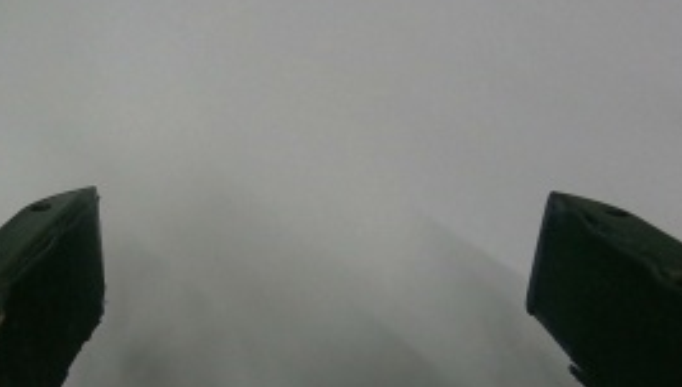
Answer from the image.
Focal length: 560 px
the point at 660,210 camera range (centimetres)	17.8
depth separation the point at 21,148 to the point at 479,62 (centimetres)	6.6
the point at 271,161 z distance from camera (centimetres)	15.5
